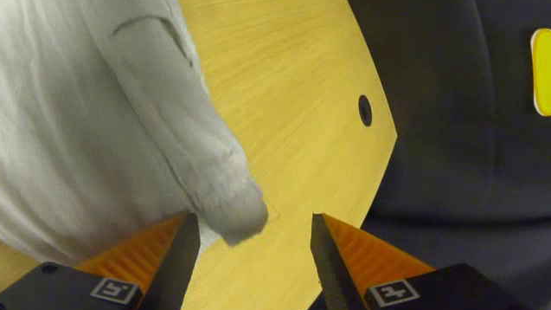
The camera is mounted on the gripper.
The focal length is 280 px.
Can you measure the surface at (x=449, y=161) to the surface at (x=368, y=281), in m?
They're about 0.578 m apart.

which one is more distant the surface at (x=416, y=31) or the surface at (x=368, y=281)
The surface at (x=416, y=31) lies farther out.

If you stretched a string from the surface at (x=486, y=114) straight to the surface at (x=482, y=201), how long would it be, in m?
That's roughly 0.216 m.

